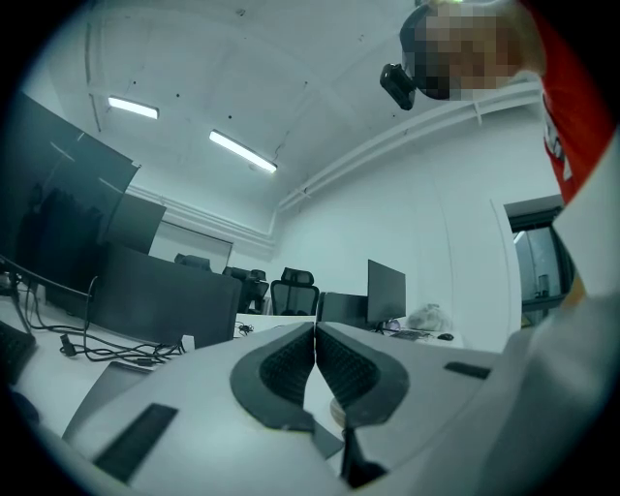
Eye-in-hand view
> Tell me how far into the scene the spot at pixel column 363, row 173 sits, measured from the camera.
2.11m
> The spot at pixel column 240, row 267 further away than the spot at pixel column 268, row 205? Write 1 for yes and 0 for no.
0
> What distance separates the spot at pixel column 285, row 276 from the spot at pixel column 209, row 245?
2.47m
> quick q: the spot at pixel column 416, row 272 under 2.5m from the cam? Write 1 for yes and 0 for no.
1
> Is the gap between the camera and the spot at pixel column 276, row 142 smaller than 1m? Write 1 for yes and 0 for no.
0
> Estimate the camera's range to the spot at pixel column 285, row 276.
1.41m
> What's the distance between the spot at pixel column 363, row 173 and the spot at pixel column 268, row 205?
2.46m
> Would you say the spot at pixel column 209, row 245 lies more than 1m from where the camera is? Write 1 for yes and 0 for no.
1
